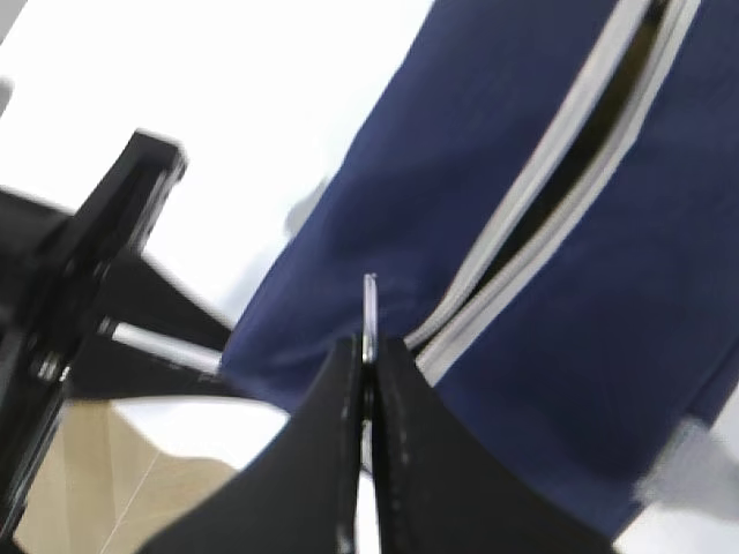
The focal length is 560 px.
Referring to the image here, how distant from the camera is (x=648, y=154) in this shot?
0.187m

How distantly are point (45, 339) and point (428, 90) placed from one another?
0.508 ft

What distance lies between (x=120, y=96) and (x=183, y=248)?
0.533 feet

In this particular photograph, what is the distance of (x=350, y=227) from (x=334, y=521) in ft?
0.375

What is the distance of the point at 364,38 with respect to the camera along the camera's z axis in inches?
16.80

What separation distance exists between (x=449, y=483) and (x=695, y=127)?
167 millimetres

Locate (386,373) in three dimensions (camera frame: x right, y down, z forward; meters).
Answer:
(0.002, 0.021, 0.099)

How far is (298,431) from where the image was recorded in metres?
0.082

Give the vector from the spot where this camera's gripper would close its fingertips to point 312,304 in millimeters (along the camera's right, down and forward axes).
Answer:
(-17, -11, 53)

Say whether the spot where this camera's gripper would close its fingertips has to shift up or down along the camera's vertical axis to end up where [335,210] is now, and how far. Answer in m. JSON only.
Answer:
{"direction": "up", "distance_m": 0.039}

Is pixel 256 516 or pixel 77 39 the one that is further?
pixel 77 39

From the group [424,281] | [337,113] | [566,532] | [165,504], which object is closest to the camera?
[566,532]

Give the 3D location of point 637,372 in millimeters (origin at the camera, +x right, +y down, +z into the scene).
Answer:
(86, 38, 185)

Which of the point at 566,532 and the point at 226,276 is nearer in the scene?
the point at 566,532

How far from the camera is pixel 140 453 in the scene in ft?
4.595

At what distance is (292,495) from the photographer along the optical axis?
0.066m

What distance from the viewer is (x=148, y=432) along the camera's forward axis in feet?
1.395

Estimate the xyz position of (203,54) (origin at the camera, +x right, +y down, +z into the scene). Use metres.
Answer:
(-0.141, -0.169, 0.477)

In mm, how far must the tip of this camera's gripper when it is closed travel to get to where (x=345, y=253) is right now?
57

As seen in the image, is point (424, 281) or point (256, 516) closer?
point (256, 516)

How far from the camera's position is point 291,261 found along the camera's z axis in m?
0.174

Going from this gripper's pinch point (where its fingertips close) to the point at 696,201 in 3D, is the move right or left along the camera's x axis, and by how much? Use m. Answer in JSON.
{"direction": "right", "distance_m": 0.107}

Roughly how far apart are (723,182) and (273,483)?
0.180 m

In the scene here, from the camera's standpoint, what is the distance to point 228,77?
462 millimetres

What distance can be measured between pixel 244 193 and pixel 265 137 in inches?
1.81

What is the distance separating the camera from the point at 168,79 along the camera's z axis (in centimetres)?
48.5

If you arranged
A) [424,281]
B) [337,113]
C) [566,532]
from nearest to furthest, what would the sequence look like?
[566,532] → [424,281] → [337,113]
